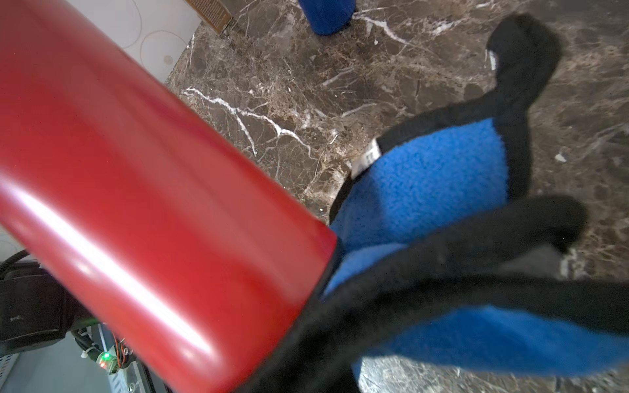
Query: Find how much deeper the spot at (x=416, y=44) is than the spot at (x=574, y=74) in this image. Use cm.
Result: 6 cm
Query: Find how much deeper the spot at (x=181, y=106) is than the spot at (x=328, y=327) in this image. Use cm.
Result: 2 cm
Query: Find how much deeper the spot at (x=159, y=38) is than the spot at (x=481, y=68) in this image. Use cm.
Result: 25 cm
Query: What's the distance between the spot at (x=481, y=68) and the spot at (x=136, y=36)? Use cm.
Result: 59 cm
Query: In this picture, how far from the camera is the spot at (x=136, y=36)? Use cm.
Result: 44 cm
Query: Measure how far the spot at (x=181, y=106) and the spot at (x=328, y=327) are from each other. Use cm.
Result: 9 cm
